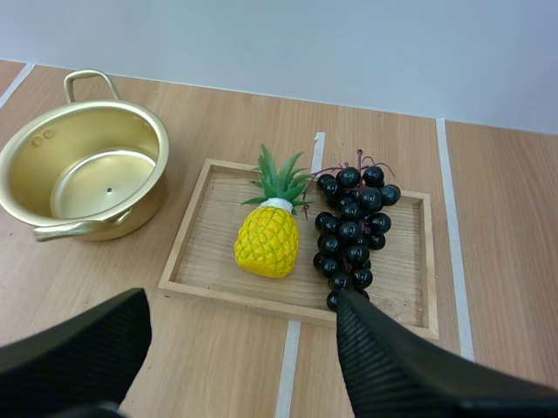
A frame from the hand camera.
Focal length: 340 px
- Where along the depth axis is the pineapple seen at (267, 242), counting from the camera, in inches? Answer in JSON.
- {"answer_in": 11.8}
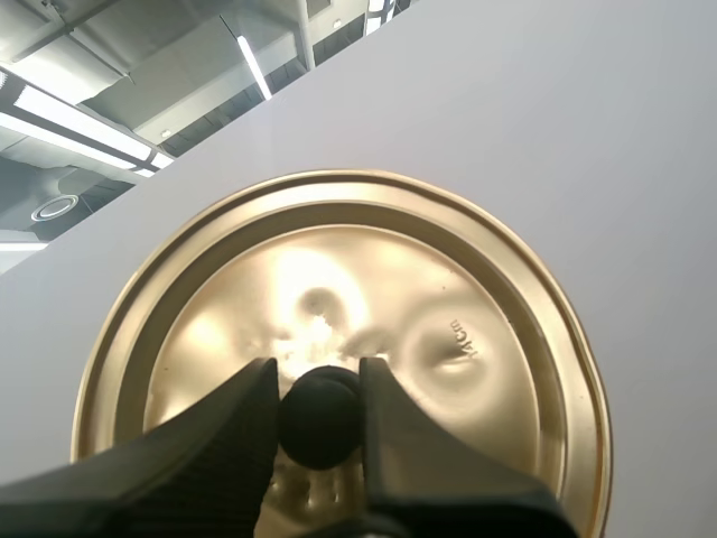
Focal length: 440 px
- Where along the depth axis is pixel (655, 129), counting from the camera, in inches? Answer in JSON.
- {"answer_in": 13.9}
